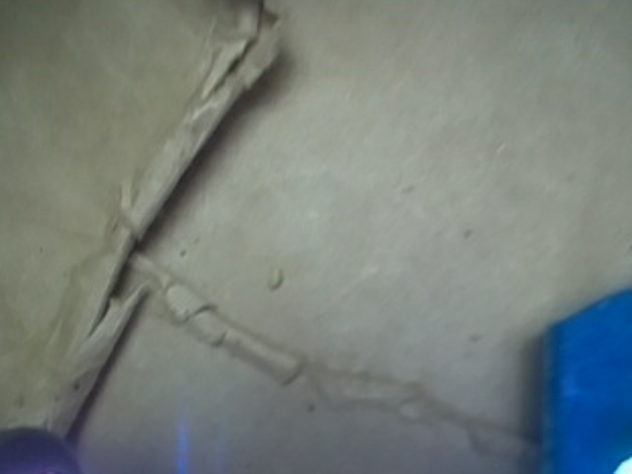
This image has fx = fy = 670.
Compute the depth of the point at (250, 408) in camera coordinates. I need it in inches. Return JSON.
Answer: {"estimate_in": 4}
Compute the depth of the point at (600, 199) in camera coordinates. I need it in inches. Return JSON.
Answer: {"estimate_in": 4}
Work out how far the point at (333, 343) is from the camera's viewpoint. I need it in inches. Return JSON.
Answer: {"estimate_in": 4}
